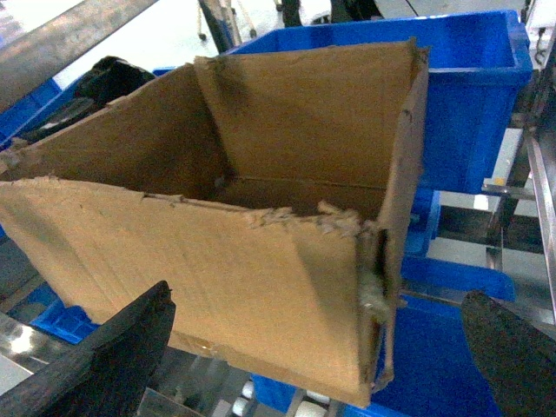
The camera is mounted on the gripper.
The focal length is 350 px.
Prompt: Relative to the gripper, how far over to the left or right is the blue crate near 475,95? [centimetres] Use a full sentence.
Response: The horizontal offset in the image from the tool tip to the blue crate near 475,95 is 22 centimetres to the right.

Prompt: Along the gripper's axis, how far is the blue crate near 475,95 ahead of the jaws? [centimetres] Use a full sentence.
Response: Measured along the approach axis, the fingertips are short of the blue crate near 475,95 by 36 centimetres.

